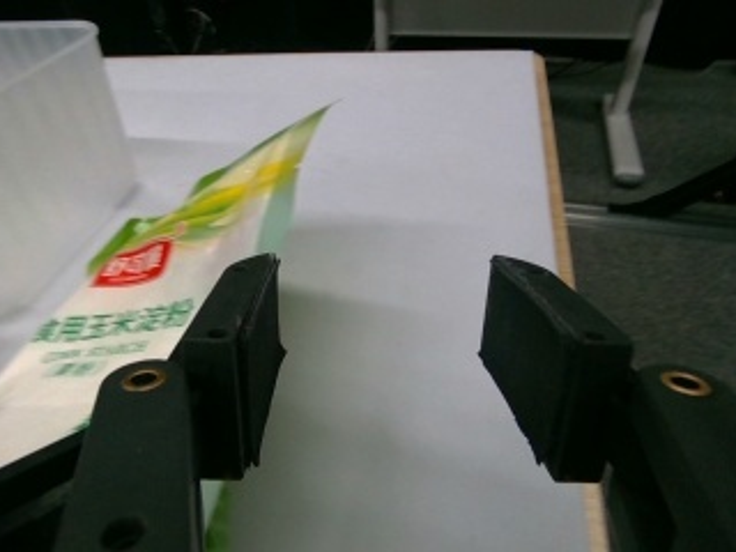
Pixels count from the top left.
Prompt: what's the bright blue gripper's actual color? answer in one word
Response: black

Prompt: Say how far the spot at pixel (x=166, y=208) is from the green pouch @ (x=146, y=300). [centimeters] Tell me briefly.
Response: Best guess: 12.9cm.

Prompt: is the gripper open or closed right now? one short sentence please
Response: the gripper is open, with a wide gap between its two jaws.

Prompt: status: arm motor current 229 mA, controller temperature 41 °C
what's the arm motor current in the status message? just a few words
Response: 229 mA

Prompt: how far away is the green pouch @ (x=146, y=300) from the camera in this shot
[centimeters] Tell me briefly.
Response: Around 17.0cm.

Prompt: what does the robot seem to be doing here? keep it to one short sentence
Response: it looks like it's getting ready to pick up something on the table, maybe to put it in a container.

